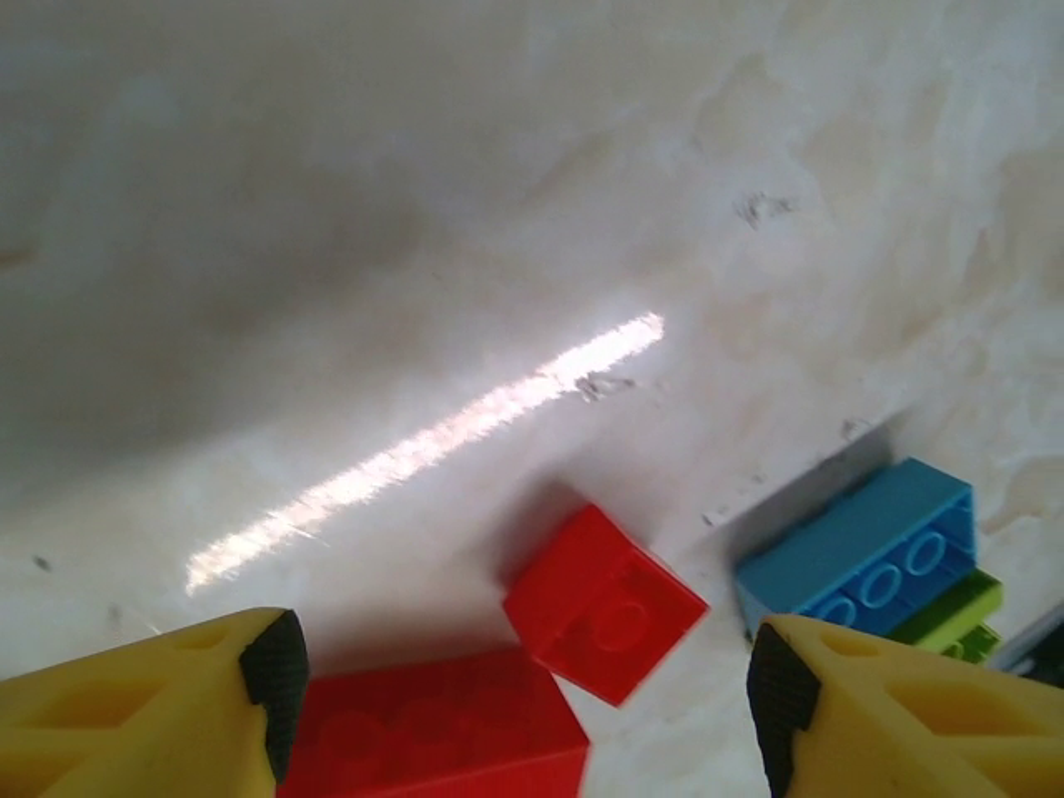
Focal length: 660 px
Suppose the picture is spun 180°: on which side of the blue lego seen at column 891, row 544 does the red lego seen at column 596, row 610 land, left or right?
Answer: right
Scanning the photo from the right edge inward, does the red lego seen at column 596, row 610 show up later than the lime green lego seen at column 961, row 607?
Answer: yes
Which side of the blue lego seen at column 891, row 544 would you tap to send it away from the middle of the picture, right or left?
Answer: left
